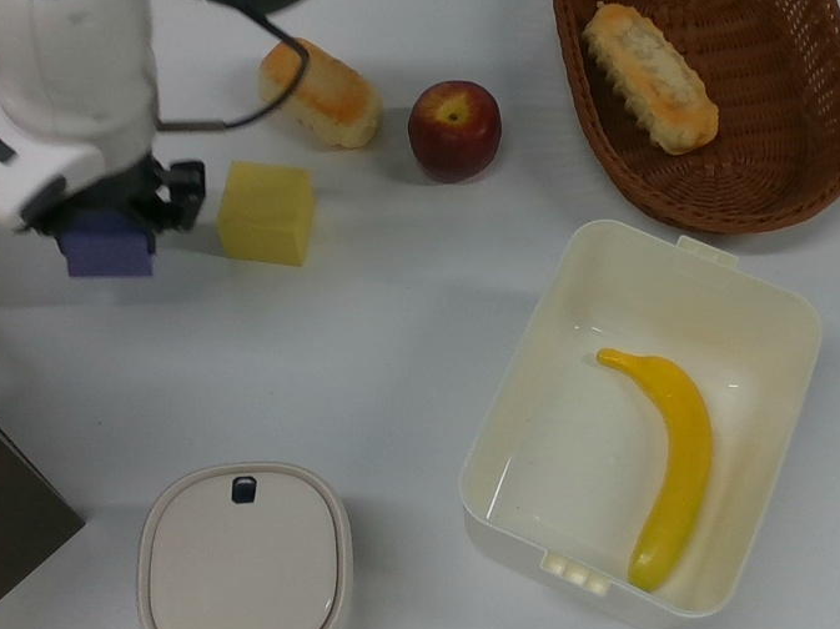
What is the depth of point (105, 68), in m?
0.553
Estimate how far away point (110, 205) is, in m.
0.693
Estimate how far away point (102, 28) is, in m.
0.528
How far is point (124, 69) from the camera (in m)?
0.566
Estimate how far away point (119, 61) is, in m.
0.558
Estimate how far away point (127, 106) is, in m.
0.602
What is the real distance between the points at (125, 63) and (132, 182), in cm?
13.7
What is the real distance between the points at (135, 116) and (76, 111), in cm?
3.7
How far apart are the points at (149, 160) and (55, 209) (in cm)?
10.0
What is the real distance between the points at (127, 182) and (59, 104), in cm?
10.9
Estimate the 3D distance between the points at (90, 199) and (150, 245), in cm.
13.1
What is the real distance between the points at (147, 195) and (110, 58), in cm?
19.7
